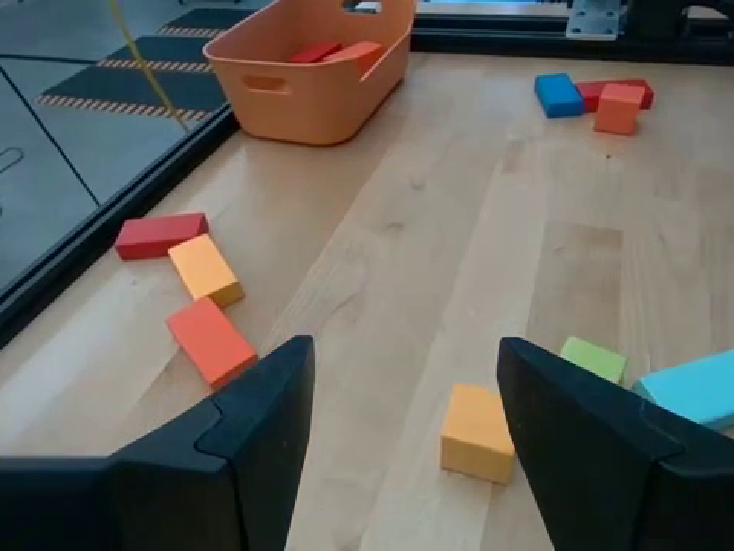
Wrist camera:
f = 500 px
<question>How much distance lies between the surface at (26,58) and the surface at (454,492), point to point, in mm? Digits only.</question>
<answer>4180</answer>
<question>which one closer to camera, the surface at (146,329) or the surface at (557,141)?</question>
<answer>surface at (146,329)</answer>
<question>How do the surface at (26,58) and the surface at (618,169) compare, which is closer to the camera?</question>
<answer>surface at (618,169)</answer>
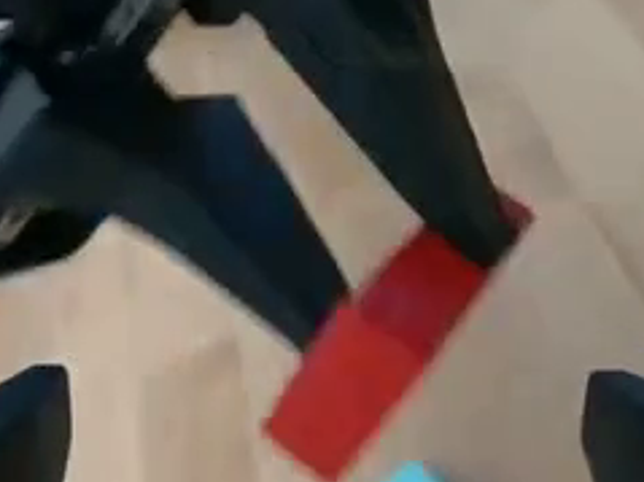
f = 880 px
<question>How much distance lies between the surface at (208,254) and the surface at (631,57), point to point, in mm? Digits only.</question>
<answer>231</answer>
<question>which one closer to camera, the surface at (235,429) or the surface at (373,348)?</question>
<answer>surface at (373,348)</answer>
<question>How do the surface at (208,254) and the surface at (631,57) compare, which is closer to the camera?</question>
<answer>surface at (208,254)</answer>
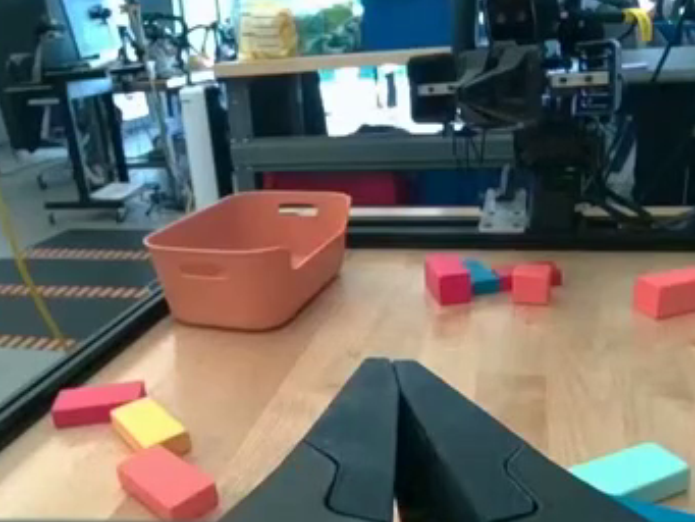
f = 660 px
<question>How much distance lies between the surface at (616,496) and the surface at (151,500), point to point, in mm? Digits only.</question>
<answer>243</answer>
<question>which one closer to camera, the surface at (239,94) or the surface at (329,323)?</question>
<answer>surface at (329,323)</answer>
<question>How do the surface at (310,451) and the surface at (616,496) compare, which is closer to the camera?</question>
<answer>surface at (310,451)</answer>
